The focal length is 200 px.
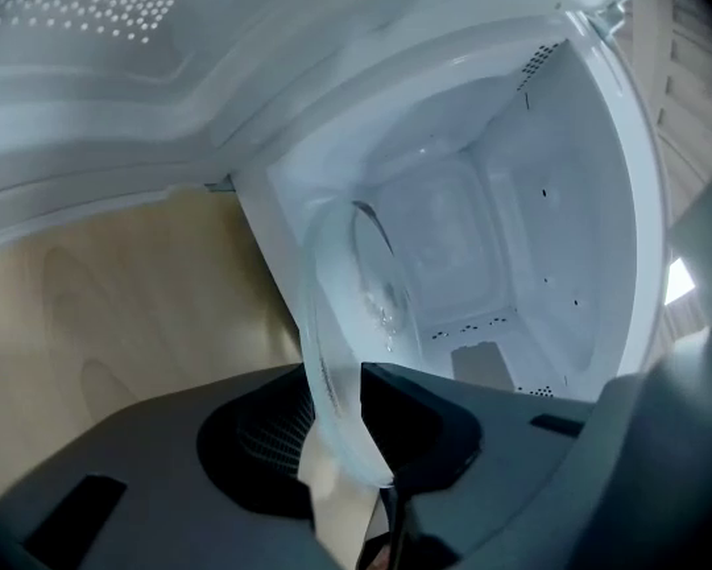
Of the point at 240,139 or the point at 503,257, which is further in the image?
the point at 503,257

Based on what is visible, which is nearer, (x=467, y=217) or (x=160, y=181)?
(x=160, y=181)

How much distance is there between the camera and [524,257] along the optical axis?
0.24 metres

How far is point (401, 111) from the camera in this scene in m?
0.09

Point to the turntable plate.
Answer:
[361,280]

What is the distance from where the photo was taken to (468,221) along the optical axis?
0.29 meters

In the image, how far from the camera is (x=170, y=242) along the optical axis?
77 millimetres

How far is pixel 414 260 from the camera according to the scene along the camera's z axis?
340 millimetres

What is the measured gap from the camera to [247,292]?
11.8cm

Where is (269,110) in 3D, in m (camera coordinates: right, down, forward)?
(-0.034, -0.071, 0.059)

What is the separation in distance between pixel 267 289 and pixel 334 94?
0.12 m

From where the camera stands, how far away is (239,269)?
0.381ft

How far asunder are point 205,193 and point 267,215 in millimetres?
45

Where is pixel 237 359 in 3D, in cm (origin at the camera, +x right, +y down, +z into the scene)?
(-6.7, 4.4, 10.1)

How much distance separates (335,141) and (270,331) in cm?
12.8

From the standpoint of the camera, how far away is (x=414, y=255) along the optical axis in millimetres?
337

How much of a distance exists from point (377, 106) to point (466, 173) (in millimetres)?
251

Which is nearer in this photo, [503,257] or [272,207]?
[272,207]
